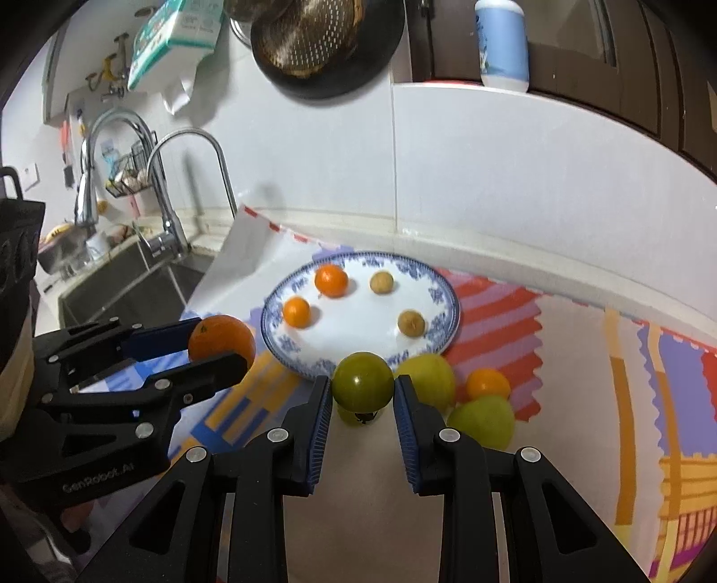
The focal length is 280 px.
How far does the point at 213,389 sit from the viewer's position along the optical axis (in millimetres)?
106

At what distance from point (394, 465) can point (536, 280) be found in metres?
0.272

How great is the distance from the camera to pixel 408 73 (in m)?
0.262

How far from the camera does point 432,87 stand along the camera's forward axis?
0.228 metres

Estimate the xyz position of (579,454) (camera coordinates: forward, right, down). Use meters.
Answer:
(0.151, 0.178, 0.119)

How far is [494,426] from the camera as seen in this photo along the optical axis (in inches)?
5.86

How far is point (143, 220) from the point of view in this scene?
0.760m

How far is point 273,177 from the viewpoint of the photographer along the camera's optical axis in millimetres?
409

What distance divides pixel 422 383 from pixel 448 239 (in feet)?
0.730

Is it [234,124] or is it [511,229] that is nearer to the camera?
[511,229]

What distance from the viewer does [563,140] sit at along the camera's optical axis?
194 mm

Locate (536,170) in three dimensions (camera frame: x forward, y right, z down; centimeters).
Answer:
(23.3, 19.2, -15.3)

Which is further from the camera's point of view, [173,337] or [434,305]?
[434,305]

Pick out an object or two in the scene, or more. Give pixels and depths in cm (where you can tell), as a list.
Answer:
- colourful mat (582, 358): 22.4 cm
- metal colander (309, 35)
- black pan (358, 76): 23.7 cm
- wire rack (130, 175)
- steel sink (130, 287): 45.4 cm

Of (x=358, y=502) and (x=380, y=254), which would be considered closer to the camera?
(x=358, y=502)

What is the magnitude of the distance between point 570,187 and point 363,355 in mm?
296

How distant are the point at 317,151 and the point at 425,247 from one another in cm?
20.6

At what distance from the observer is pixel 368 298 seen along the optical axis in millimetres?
323
